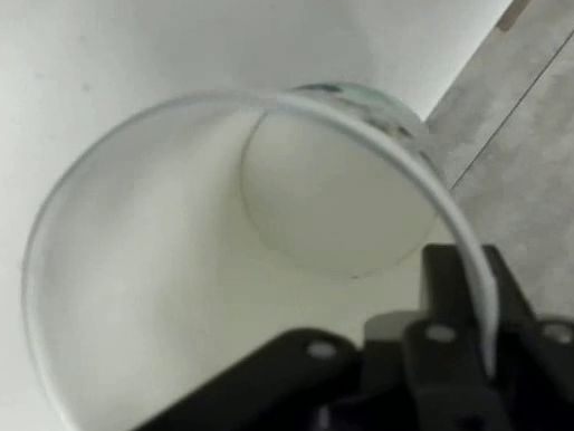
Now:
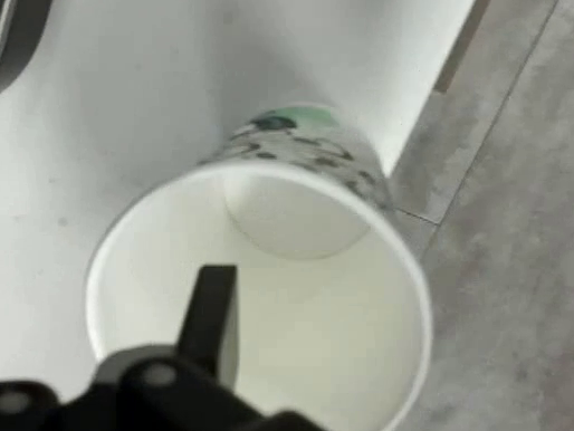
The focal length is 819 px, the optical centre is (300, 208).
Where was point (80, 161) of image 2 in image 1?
[116, 23]
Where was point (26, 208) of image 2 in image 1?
[49, 64]
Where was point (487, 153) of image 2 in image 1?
[490, 155]
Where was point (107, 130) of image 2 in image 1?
out of view
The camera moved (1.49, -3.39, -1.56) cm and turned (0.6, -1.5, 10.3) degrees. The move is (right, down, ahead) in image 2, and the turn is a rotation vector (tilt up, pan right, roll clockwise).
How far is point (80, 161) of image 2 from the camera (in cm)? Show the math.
In image 1: (116, 23)
Lens distortion: small
Corrected for the turn = (116, 23) rotated by (-0.6, 1.5, -10.3) degrees = (110, 67)
Parallax in y = 67 - 161 = -94 px
Pixels from centre = 67 - 208 = -141 px
Depth = (focal length * move down - pixels from centre * move ahead) / parallax = (819 * (-3.39) - (-141) * (-1.56)) / (-94) = (-2776.41 - 219.96) / (-94) = -2996.37 / (-94) = 31.9 cm
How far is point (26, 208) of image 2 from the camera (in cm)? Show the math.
In image 1: (49, 64)
Lens distortion: small
Corrected for the turn = (49, 64) rotated by (-0.6, 1.5, -10.3) degrees = (52, 119)
Parallax in y = 119 - 208 = -89 px
Pixels from centre = 119 - 208 = -89 px
Depth = (focal length * move down - pixels from centre * move ahead) / parallax = (819 * (-3.39) - (-89) * (-1.56)) / (-89) = (-2776.41 - 138.84) / (-89) = -2915.25 / (-89) = 32.8 cm
